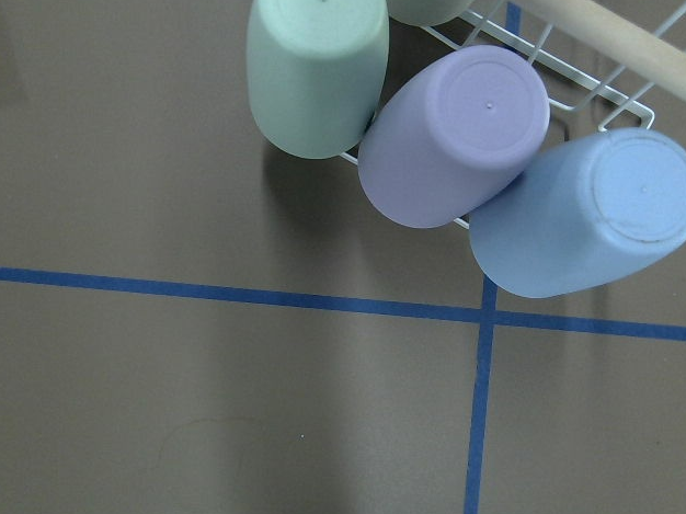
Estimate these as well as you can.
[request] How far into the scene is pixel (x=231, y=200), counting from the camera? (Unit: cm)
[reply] Maybe 37 centimetres.
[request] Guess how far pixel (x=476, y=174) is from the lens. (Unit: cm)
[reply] Around 21 centimetres.
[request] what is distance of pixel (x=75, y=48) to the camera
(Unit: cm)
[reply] The camera is 37 centimetres from pixel (x=75, y=48).
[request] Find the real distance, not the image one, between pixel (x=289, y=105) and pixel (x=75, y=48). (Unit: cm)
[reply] roughly 23 centimetres
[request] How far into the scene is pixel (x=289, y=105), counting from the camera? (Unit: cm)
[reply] About 25 centimetres.
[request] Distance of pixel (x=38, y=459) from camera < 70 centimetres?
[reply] yes
